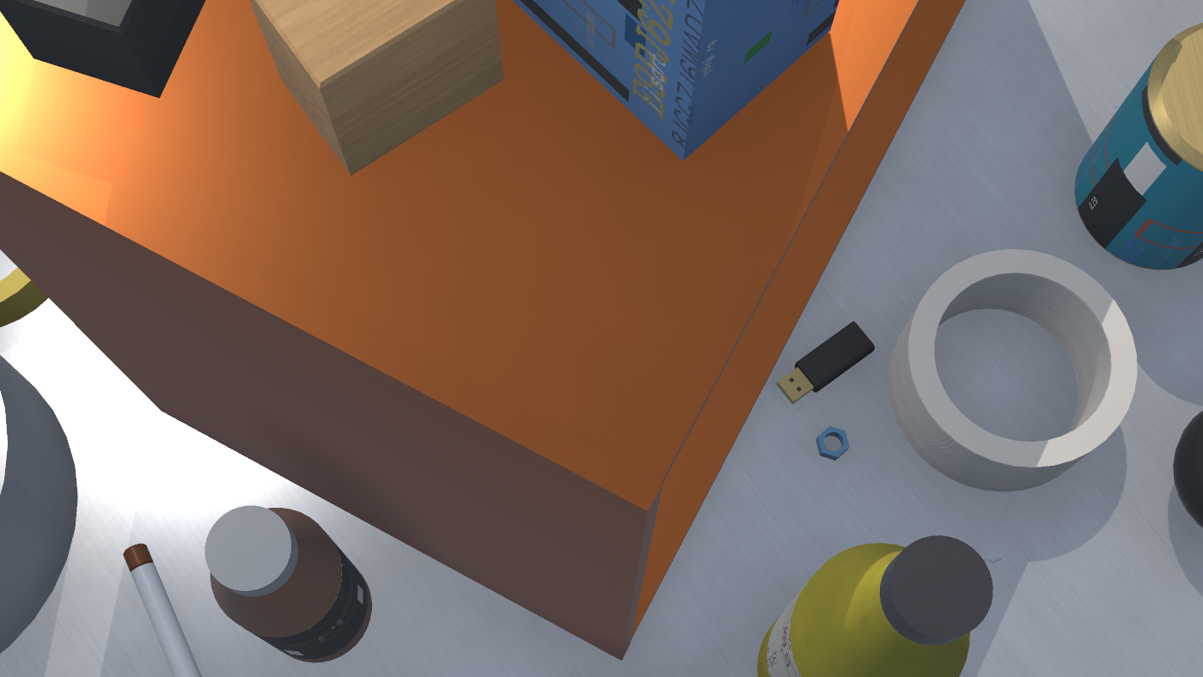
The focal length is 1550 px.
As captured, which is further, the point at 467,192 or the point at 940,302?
the point at 940,302

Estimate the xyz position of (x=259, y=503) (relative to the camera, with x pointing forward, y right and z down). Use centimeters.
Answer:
(69.2, -15.2, 7.4)

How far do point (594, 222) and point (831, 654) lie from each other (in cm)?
20.3

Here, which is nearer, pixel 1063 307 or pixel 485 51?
pixel 485 51

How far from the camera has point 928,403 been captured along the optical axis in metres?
0.658

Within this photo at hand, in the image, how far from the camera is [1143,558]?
27.05 inches

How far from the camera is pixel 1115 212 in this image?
69.9cm

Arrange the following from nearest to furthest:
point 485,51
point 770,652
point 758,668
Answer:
point 485,51 → point 770,652 → point 758,668

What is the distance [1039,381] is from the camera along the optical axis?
71.2 cm

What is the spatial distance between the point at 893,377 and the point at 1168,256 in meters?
0.139

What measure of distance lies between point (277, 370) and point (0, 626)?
10.82 inches

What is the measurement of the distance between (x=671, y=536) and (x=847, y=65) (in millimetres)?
319

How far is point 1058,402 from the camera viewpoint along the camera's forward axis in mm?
709

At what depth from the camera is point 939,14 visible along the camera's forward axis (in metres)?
0.762

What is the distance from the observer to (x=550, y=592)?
58.8 cm

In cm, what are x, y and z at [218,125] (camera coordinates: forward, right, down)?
(39.9, -9.8, -5.5)

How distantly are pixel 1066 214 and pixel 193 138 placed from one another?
0.471 m

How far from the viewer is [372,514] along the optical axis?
2.133 feet

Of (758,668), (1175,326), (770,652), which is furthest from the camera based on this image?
(1175,326)

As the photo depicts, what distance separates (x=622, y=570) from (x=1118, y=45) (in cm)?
44.8

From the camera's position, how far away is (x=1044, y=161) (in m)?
0.746

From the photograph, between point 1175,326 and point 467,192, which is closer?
point 467,192

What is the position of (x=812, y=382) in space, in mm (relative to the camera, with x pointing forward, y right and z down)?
(702, 95, 20)
